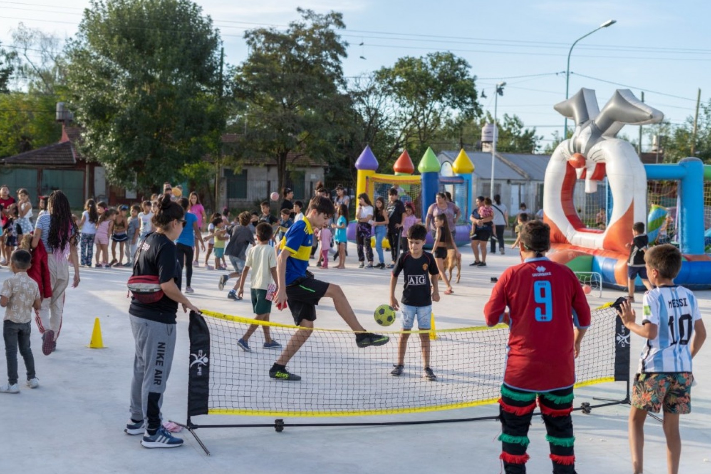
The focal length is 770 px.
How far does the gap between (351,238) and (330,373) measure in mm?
15345

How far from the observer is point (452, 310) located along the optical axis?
12.3m

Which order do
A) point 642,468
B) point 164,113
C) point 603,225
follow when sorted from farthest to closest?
point 164,113
point 603,225
point 642,468

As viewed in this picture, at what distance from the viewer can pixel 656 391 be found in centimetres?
495

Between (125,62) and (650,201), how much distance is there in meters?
24.3

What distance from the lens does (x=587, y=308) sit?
485 cm

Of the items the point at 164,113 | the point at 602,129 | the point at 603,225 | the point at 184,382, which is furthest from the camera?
the point at 164,113

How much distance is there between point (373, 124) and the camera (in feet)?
159

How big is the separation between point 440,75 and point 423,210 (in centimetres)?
2937

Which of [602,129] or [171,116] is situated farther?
[171,116]

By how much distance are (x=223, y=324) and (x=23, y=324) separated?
343 centimetres

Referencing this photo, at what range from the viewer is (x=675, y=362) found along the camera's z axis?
497cm

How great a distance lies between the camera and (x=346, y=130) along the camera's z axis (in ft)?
134

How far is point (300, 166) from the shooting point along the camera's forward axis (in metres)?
45.0

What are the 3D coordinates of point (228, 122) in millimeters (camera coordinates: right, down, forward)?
(-6477, -5871, 39329)

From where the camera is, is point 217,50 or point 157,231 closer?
point 157,231

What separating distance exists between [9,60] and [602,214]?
46.4 m

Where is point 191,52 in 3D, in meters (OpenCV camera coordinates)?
(-7.86, -8.85, 36.94)

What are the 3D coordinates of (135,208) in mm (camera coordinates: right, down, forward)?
(-4805, -614, 16847)

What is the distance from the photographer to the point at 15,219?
16.0m

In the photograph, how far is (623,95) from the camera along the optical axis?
1564cm

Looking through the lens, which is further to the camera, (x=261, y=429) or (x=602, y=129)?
(x=602, y=129)

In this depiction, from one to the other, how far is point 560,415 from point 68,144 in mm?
45860
